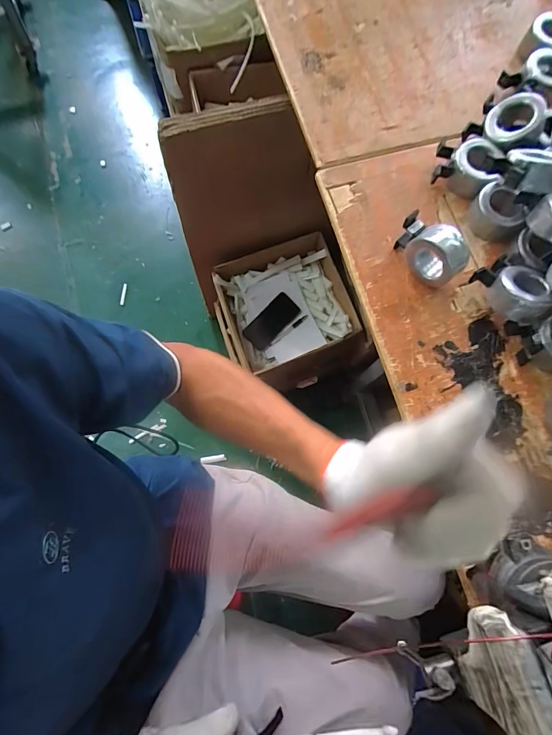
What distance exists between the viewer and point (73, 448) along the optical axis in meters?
0.263

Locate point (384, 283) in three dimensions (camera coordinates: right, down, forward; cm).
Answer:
(14.7, -11.3, 51.4)

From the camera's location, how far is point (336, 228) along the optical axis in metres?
0.539

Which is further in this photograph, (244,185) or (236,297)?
(236,297)

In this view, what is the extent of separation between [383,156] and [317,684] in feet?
2.527

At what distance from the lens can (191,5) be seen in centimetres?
96.8

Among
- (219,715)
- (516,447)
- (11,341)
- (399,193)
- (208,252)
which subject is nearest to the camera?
(11,341)

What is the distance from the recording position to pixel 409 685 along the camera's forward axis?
55.3cm

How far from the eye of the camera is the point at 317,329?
104.9 centimetres

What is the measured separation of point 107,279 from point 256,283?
2.483ft

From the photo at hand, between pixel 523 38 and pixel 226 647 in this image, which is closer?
pixel 226 647

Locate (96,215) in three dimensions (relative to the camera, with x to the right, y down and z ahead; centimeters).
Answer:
(-71.1, -59.5, 144.8)

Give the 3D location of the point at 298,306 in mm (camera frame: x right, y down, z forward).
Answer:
(62, -172, 1058)

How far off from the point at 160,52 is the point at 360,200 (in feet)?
2.626

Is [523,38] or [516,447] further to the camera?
[523,38]

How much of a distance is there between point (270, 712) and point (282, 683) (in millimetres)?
35

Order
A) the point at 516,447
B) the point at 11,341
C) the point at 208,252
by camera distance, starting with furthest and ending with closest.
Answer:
the point at 208,252 → the point at 516,447 → the point at 11,341

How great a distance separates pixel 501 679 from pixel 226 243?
3.057 ft

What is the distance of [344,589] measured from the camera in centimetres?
51.0

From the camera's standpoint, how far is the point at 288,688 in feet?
1.579

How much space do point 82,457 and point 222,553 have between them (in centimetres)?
31.4

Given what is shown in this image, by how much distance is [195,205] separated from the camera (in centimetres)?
82.3

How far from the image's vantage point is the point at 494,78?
2.087 ft
